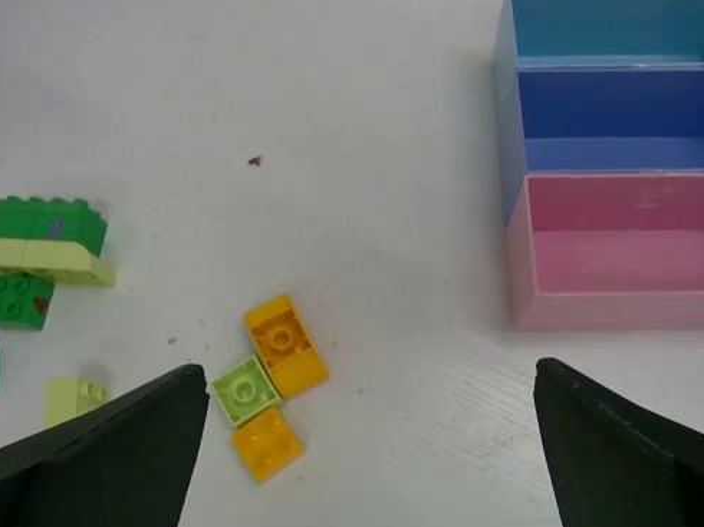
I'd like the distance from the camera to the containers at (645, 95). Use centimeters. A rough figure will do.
The containers at (645, 95) sits about 36 centimeters away.
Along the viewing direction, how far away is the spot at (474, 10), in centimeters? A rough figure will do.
It's 46 centimeters away.
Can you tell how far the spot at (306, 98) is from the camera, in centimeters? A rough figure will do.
That's 44 centimeters.
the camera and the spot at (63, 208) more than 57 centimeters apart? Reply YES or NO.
NO
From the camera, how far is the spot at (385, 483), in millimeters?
Roughly 330 millimeters.
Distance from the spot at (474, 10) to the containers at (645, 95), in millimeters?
166 millimeters
